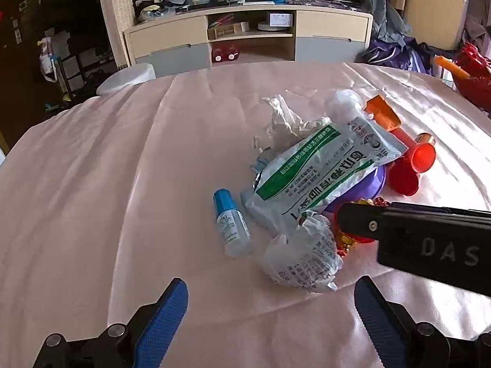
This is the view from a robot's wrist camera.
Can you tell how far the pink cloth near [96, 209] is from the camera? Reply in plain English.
Roughly 19.0 cm from the viewpoint.

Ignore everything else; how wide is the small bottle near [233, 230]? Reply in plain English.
Close to 1.9 cm.

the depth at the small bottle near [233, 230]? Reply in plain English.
16.1 cm from the camera.

